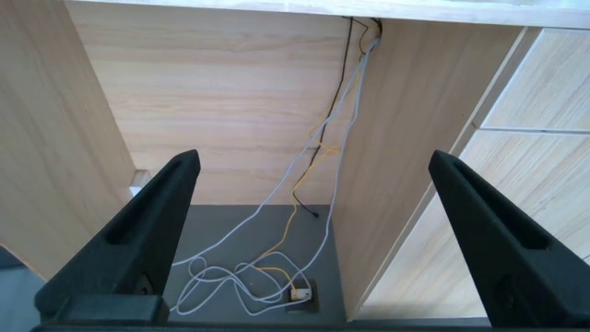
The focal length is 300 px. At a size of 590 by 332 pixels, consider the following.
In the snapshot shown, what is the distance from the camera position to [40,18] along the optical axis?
0.648 m

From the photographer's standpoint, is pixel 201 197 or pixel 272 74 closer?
pixel 272 74

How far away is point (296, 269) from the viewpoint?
3.566ft

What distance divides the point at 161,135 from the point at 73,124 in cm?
26.4

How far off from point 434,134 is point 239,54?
537 millimetres

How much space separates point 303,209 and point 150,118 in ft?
2.059

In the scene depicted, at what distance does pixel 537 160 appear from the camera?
425 millimetres

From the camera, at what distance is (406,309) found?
2.832 feet

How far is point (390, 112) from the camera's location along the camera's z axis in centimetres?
67.4

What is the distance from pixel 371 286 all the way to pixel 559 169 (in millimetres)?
482

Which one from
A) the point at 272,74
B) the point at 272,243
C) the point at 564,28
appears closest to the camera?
the point at 564,28

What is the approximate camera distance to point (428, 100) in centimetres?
52.0

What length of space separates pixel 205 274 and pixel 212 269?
0.027m

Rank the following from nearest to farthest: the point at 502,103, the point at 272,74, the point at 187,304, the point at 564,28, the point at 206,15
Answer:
1. the point at 564,28
2. the point at 502,103
3. the point at 206,15
4. the point at 272,74
5. the point at 187,304

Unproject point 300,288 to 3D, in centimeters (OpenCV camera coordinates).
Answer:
(2.0, 36.7, 105.3)

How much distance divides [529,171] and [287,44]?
59.0 cm

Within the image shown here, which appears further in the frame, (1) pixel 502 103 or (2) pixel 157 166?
(2) pixel 157 166

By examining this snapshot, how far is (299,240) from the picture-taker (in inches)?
45.45

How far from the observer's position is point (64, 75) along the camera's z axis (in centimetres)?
71.7

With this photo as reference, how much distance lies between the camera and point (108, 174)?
895 millimetres

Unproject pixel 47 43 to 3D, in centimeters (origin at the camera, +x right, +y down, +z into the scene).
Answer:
(-51.9, -28.4, 66.6)

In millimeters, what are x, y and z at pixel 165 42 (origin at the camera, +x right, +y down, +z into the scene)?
(-319, -335, 779)
